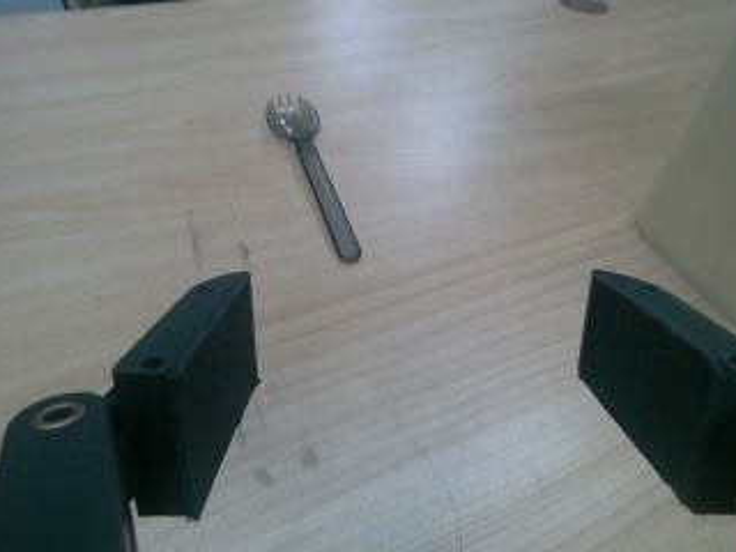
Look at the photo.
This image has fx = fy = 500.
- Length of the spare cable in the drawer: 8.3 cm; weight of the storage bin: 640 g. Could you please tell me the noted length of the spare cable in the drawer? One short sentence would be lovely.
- The spare cable in the drawer is noted as 8.3 cm long.
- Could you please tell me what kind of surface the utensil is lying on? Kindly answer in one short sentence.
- The utensil is lying on a light wood-grain surface.
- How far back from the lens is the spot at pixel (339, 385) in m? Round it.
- Roughly 0.20 m.
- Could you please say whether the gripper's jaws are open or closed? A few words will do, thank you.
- The jaws are open.
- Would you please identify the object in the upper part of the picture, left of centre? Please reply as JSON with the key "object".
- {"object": "spork"}
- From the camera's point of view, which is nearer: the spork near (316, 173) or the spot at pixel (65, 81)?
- The spork near (316, 173).
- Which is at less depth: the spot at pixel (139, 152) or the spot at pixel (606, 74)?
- The spot at pixel (139, 152).
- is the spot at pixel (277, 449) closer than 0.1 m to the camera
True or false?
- False.
